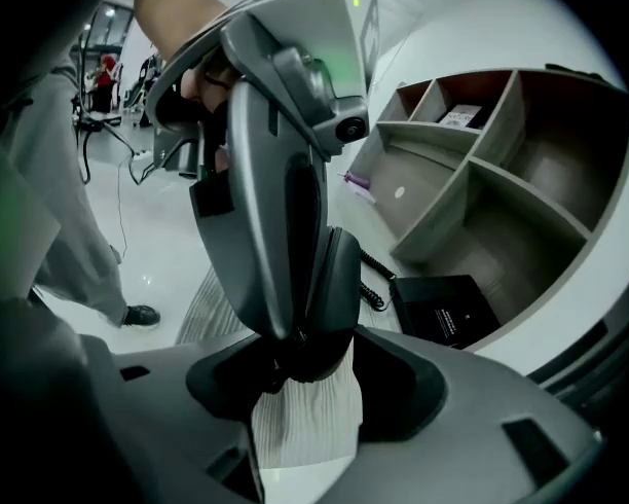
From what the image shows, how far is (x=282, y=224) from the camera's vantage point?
66 mm

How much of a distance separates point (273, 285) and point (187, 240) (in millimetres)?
157

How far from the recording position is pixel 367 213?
1.724 ft

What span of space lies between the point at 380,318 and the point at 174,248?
26.8 cm

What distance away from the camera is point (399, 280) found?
0.762ft

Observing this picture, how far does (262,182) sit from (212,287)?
124 millimetres

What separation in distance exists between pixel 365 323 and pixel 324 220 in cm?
14.3

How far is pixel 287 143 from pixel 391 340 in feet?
0.342

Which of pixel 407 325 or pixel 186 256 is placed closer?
pixel 186 256

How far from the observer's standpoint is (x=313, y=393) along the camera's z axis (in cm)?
10.3

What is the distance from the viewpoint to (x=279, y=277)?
0.215ft

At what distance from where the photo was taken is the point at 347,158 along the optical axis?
1115 mm

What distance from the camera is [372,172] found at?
77.9 centimetres

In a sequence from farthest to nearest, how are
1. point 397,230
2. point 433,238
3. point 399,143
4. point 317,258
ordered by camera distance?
point 399,143, point 397,230, point 433,238, point 317,258

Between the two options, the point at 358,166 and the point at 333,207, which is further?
the point at 358,166

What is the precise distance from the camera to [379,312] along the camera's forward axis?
0.203 meters

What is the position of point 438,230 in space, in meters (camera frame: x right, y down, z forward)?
(0.300, -0.051, 0.317)

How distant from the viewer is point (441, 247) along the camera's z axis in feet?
1.148

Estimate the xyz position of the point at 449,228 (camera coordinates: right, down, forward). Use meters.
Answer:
(0.337, -0.057, 0.314)

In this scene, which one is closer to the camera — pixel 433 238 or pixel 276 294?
pixel 276 294

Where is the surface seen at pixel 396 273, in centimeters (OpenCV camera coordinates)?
(17.6, 4.6, 31.2)

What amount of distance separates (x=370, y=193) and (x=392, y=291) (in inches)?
26.23

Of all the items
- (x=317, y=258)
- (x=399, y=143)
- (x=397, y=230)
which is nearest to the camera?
(x=317, y=258)
